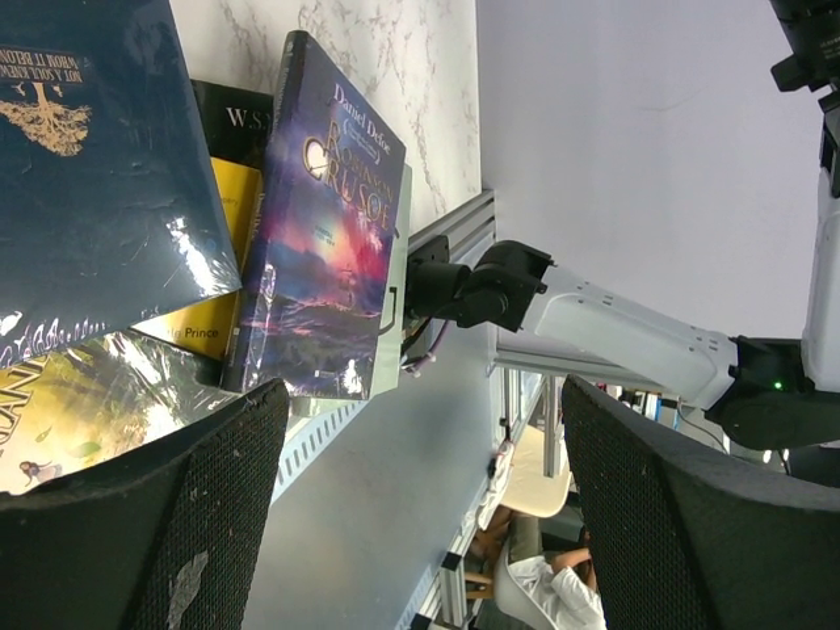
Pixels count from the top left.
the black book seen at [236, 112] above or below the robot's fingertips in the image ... above
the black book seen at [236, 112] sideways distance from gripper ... left by 11.4 cm
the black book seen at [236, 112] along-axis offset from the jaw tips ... 21.5 cm
